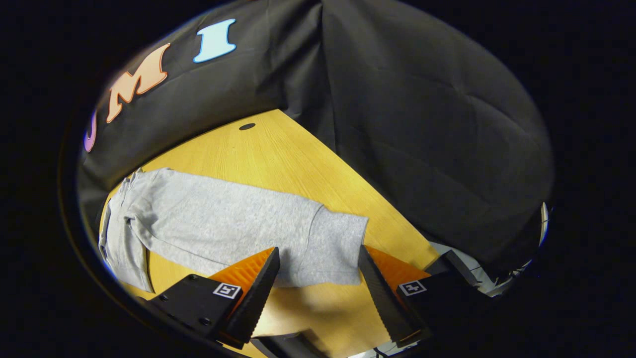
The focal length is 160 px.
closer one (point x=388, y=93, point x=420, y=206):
Point x=388, y=93.
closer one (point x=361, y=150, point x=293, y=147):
Point x=293, y=147.
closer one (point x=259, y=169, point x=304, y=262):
Point x=304, y=262.
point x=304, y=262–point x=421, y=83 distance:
62.0 cm.
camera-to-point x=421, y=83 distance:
34.6 cm.
